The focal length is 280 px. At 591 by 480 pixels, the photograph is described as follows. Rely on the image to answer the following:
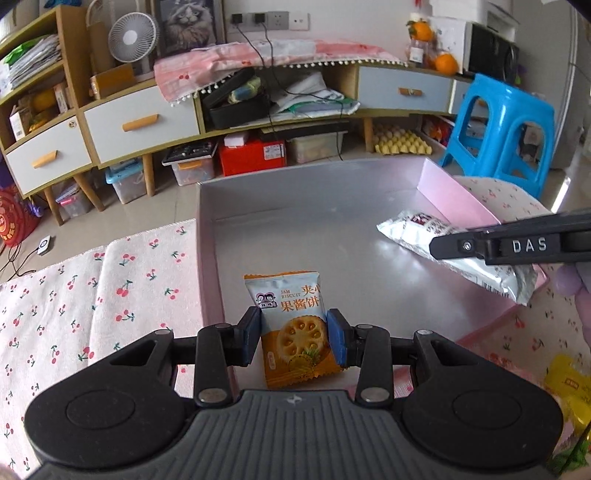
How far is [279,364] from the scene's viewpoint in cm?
13.1

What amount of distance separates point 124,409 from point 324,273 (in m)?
0.18

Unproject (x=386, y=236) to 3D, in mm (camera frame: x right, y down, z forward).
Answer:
(85, -13, 240)

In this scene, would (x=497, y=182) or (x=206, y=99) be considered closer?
(x=497, y=182)

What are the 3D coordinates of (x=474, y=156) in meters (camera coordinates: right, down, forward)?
(0.659, -0.346, 0.797)

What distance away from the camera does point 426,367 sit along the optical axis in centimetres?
7.2

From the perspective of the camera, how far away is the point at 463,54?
2.417 feet

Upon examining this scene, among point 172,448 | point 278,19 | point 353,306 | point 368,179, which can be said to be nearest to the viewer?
point 172,448

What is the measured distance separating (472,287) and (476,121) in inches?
50.13

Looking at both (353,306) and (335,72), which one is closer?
(353,306)

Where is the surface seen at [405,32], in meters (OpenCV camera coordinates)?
(0.510, -0.995, 0.875)

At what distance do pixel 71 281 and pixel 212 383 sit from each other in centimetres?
24.2

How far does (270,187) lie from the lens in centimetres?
24.7

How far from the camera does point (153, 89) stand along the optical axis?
24.54 inches

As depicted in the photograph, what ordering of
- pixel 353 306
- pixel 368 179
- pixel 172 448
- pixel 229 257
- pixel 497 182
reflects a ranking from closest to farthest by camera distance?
pixel 172 448 → pixel 353 306 → pixel 229 257 → pixel 368 179 → pixel 497 182

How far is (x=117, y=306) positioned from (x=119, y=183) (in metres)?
0.83

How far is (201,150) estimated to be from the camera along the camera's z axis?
0.83m

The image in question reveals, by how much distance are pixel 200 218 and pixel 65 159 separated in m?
0.87

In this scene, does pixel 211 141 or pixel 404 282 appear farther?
pixel 211 141

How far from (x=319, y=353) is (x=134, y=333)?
13.6cm

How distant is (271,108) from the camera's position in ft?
2.66

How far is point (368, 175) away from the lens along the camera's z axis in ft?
0.88

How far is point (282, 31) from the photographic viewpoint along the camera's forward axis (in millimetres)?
816
